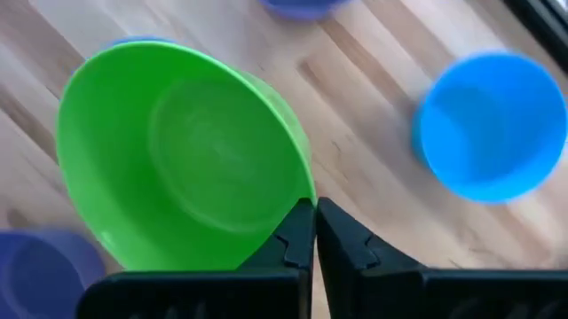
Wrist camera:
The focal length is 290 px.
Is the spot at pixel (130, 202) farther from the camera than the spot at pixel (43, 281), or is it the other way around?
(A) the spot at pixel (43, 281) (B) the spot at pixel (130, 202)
(A) the spot at pixel (43, 281)
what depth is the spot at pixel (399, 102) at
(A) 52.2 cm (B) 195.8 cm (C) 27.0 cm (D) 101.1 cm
(C) 27.0 cm
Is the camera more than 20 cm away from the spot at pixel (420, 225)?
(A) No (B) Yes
(B) Yes
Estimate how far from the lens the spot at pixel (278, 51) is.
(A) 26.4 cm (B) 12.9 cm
(A) 26.4 cm
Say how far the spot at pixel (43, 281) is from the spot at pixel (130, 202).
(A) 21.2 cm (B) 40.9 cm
(A) 21.2 cm
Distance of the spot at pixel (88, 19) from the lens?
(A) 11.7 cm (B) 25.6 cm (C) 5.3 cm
(B) 25.6 cm
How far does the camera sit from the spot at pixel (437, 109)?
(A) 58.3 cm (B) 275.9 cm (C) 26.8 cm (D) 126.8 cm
(C) 26.8 cm
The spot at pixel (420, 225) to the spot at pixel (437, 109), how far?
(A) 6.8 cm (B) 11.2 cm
(B) 11.2 cm
